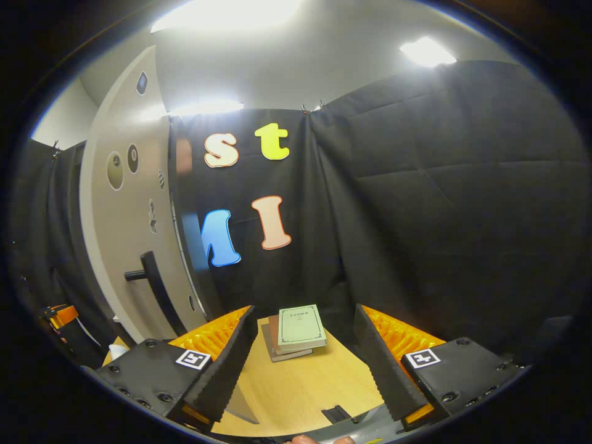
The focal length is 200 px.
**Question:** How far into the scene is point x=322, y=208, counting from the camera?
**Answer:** approximately 108.1 cm

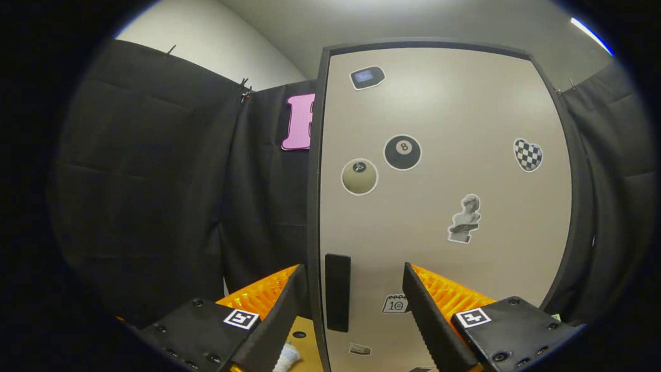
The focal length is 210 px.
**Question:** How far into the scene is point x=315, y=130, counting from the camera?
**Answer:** approximately 26.4 cm

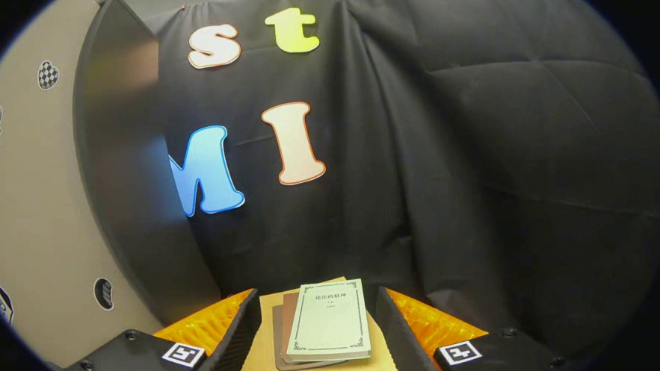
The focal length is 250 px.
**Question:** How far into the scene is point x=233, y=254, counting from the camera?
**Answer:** approximately 76.4 cm

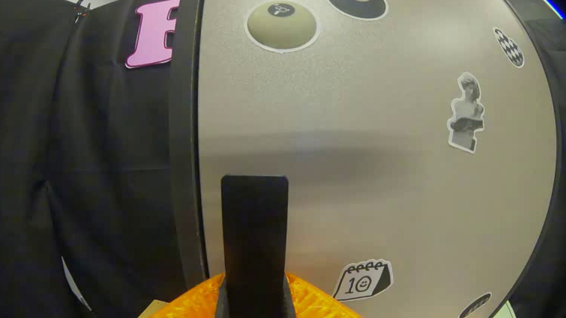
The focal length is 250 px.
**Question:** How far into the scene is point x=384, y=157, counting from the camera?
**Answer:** approximately 13.4 cm

